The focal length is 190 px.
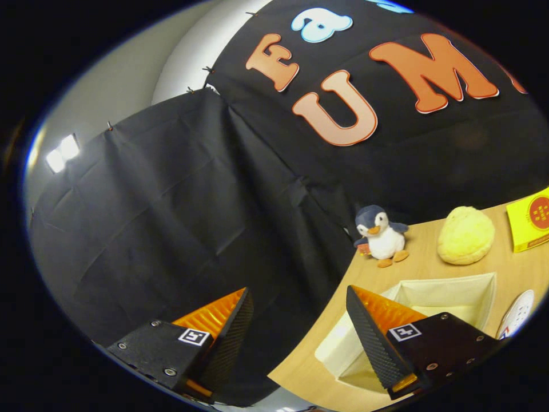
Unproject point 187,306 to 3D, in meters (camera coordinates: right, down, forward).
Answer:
(-0.383, 0.472, 0.616)

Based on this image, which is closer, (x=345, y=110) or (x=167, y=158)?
(x=345, y=110)

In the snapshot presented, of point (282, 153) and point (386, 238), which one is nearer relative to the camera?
point (386, 238)

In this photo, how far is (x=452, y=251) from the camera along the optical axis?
268 mm

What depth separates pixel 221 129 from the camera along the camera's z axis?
2.850 feet

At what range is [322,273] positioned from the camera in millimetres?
896

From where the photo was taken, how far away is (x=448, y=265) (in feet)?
1.058

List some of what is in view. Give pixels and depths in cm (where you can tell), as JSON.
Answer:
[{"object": "cream storage box", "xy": [462, 291]}, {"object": "yellow bun-shaped soft toy", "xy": [465, 234]}, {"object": "small plush penguin", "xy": [382, 235], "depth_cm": 47.8}, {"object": "wooden table", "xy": [422, 266], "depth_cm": 39.9}, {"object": "yellow packet", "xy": [537, 217]}, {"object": "white shoe", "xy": [516, 315]}]

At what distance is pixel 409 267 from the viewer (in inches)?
17.14

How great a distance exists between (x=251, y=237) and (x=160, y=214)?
426 millimetres

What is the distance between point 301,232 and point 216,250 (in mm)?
409

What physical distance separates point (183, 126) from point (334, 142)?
0.760m

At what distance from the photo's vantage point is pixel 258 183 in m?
0.900

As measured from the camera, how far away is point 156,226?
2.184 ft

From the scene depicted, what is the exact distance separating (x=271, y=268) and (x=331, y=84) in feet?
3.014

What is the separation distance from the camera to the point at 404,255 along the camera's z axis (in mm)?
475

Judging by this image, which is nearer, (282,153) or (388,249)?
(388,249)

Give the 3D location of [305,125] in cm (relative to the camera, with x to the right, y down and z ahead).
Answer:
(11.7, -38.2, 70.3)
